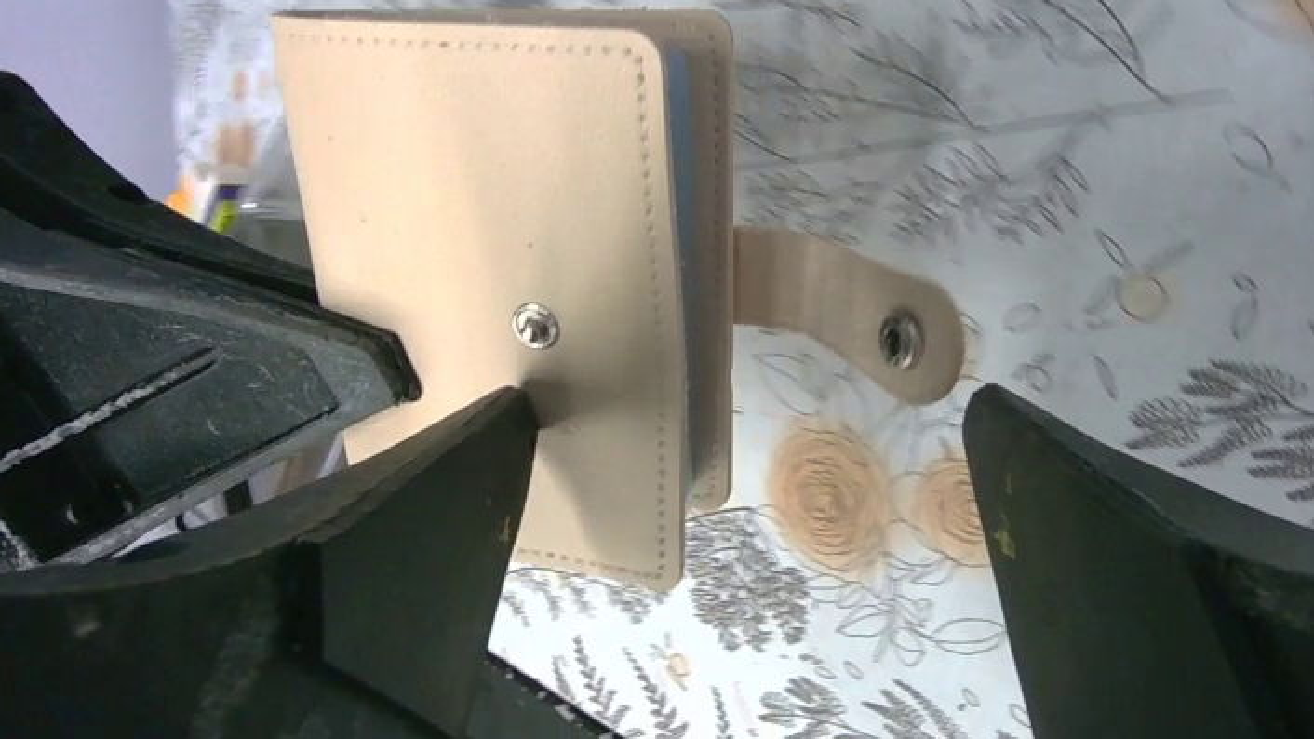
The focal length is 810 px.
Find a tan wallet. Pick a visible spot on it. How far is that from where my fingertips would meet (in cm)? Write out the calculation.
Where the fingertips would meet: pixel (747, 402), depth ≈ 14.9 cm
Tan wallet: pixel (510, 140), depth ≈ 13.0 cm
Forward = object depth - fingertip depth = 13.0 - 14.9 = -1.9 cm
Right of the fingertips ≈ -3.8 cm
Down from the fingertips ≈ -4.5 cm
Distance = √(forward² + right² + down²) = √((-1.9)² + (-3.8)² + (-4.5)²) = 6.2 cm
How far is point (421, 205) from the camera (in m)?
0.139
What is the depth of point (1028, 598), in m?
0.116
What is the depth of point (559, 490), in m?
0.154
